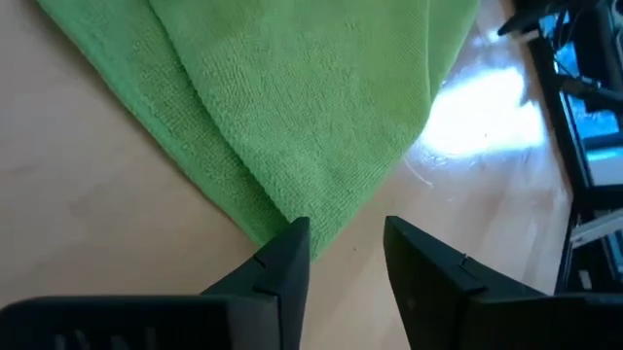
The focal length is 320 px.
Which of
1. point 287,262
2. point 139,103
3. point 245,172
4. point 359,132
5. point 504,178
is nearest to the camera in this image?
point 287,262

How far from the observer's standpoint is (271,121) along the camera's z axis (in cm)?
14.9

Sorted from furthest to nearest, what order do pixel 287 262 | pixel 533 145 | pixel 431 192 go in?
1. pixel 533 145
2. pixel 431 192
3. pixel 287 262

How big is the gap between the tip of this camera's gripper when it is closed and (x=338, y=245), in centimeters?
6.6

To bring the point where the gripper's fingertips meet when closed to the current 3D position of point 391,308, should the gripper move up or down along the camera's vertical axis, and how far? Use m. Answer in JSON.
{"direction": "down", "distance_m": 0.063}

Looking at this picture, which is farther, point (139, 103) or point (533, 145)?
point (533, 145)

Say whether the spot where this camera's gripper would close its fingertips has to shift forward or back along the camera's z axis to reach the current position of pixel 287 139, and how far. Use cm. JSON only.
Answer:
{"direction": "forward", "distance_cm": 4.4}

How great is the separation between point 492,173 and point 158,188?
0.326 meters

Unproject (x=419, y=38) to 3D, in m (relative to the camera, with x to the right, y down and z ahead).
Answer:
(0.078, -0.104, 0.234)

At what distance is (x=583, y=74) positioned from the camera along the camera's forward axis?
717 millimetres

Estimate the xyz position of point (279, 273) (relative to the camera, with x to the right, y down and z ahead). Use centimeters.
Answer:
(-0.7, 2.0, 6.6)

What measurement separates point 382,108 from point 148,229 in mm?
153

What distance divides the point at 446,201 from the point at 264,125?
0.584 ft

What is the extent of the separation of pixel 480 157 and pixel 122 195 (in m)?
0.313

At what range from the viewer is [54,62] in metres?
0.100

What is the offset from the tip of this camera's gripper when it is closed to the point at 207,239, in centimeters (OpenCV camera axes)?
(-5.3, 0.6, 1.6)

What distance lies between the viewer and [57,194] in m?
0.096

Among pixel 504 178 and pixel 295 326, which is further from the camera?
pixel 504 178

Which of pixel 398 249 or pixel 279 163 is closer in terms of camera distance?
pixel 398 249

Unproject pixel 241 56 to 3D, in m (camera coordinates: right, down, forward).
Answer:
(-0.033, -0.055, 0.142)

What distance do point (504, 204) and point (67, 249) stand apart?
0.377 meters

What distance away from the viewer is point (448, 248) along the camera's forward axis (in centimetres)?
7.8

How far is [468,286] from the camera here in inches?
2.40

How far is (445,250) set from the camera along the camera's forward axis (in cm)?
7.6

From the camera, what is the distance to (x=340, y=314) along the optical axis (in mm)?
168

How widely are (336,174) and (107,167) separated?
0.345 ft

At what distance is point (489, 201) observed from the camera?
31.6cm
